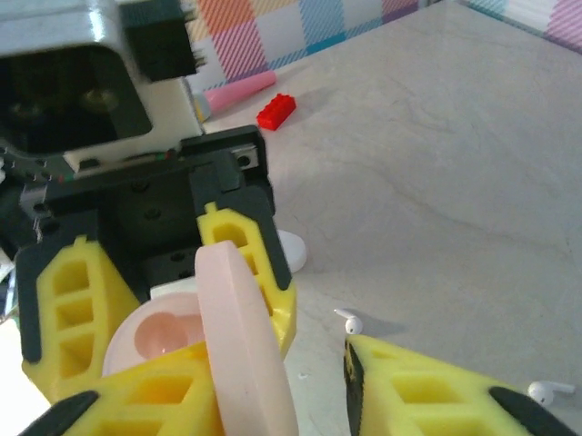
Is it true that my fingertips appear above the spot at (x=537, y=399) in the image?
Yes.
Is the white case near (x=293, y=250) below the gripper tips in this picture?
No.
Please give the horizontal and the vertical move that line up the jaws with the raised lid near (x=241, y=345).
For a straight-on approach to the raised lid near (x=241, y=345), shift the end effector 0.010 m to the left and 0.021 m up.
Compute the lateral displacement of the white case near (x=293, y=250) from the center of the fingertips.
The off-center distance of the white case near (x=293, y=250) from the gripper centerline is 0.004 m to the right.
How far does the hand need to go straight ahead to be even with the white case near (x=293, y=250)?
Looking down the gripper's axis, the fingertips are behind the white case near (x=293, y=250) by 0.252 m.
